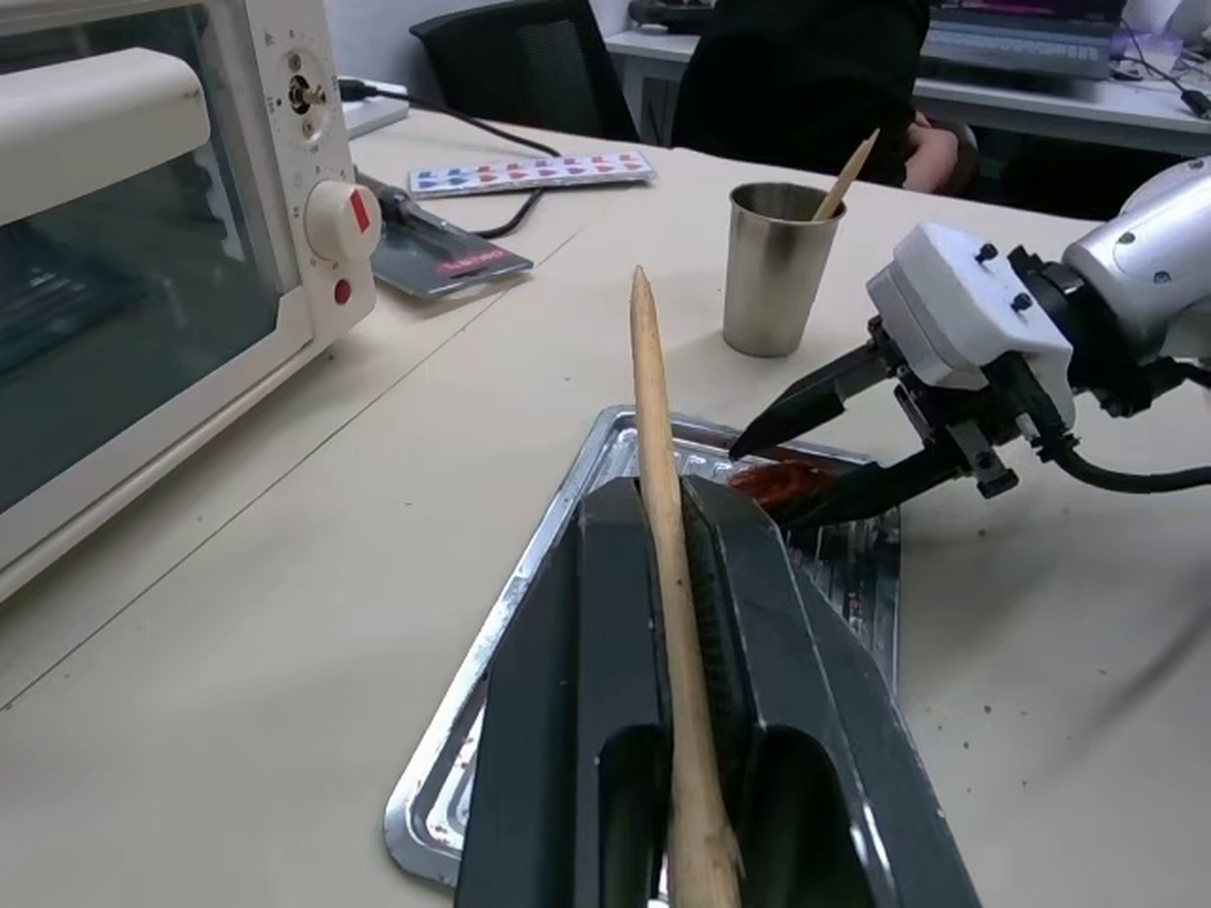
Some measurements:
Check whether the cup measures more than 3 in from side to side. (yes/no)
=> no
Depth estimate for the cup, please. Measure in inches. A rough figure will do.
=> 16 in
